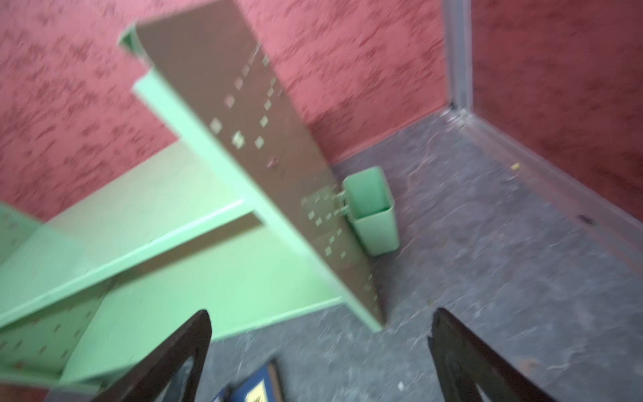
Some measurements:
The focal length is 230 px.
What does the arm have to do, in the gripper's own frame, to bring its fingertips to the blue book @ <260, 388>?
In the gripper frame, the offset from the fingertips to the blue book @ <260, 388> is 3.2 inches left, 10.8 inches down and 4.2 inches forward.
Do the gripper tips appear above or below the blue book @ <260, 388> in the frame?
The gripper tips appear above the blue book @ <260, 388> in the frame.
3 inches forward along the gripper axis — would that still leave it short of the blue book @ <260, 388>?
yes
